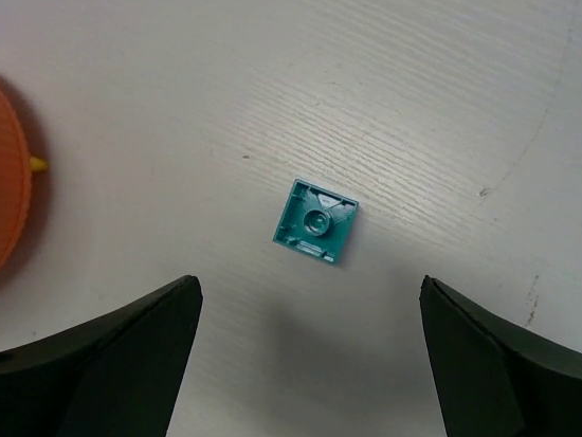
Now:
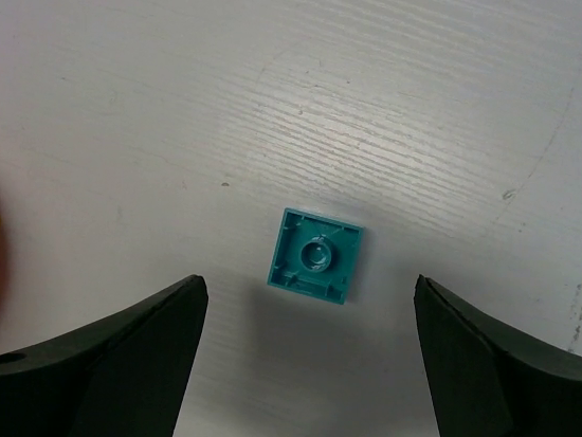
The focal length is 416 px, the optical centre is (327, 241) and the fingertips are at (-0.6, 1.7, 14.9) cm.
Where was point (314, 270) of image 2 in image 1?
[313, 234]
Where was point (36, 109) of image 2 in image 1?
[93, 75]
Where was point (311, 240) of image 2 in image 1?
[314, 208]
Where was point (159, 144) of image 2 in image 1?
[194, 117]
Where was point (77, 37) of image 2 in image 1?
[138, 20]
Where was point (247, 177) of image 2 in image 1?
[265, 152]
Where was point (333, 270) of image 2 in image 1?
[329, 238]
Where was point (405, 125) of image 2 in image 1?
[404, 124]
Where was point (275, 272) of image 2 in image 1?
[280, 231]
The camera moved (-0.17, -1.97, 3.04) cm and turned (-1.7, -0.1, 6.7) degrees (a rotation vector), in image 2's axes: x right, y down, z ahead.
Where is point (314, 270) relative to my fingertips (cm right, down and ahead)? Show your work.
In image 1: (313, 234)
Lens distortion: small
Without the rotation = (313, 234) rotated by (1.7, 0.1, -6.7) degrees = (312, 223)
Parallax in y = 223 - 270 = -47 px
Pixels from centre = 223 - 241 = -18 px
Depth = (focal length * move down - pixels from centre * move ahead) / parallax = (416 * (-1.97) - (-18) * 3.04) / (-47) = (-819.52 - (-54.72)) / (-47) = -764.8 / (-47) = 16.3 cm
Right of the camera = (x - centre x) * depth / focal length = (314 - 327) * 16.3 / 416 = -0.5 cm
Down from the camera = (y - centre y) * depth / focal length = (270 - 241) * 16.3 / 416 = 1.1 cm
Offset = (right, down, depth) - fingertips = (-0.5, 1.1, 16.3) - (-0.6, 1.7, 14.9) = (0.1, -0.6, 1.4) cm
If I closed now, would that point be between the fingertips? maybe
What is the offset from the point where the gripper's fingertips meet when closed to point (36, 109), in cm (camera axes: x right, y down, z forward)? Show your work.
In image 1: (93, 75)
Lens distortion: small
Without the rotation = (93, 75) rotated by (1.7, 0.1, -6.7) degrees = (73, 90)
Parallax in x = 73 - 36 = 37 px
Pixels from centre = 73 - 327 = -254 px
Depth = (focal length * move right - pixels from centre * move ahead) / parallax = (416 * (-0.17) - (-254) * 3.04) / 37 = (-70.72 - (-772.16)) / 37 = 701.44 / 37 = 19.0 cm
Right of the camera ~ -13.5 cm
Down from the camera ~ -6.1 cm
Offset = (right, down, depth) - fingertips = (-13.5, -6.1, 19.0) - (-0.6, 1.7, 14.9) = (-12.9, -7.8, 4.1) cm
If I closed now, would that point be between the fingertips? no
